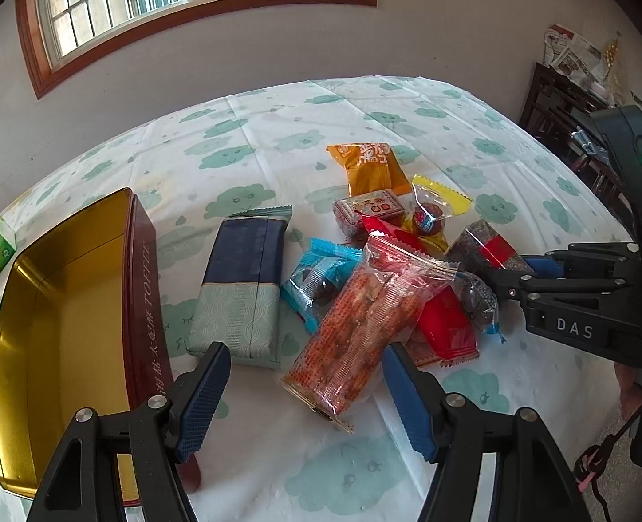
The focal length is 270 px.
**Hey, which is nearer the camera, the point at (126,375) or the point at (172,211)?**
The point at (126,375), by the look of it.

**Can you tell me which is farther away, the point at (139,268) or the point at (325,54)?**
The point at (325,54) sits farther back.

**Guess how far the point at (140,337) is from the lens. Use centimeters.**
Roughly 12.3 cm.

